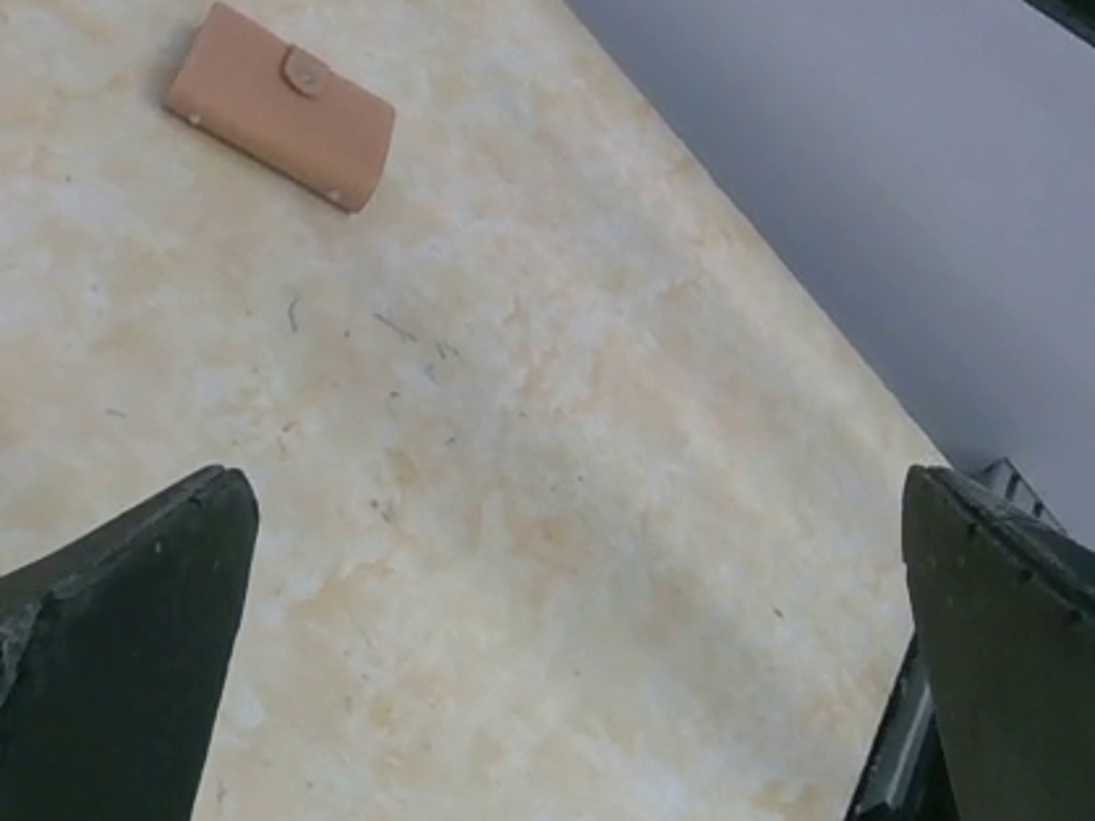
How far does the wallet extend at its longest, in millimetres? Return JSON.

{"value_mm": 104}

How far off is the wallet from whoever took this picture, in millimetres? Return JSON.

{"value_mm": 538}

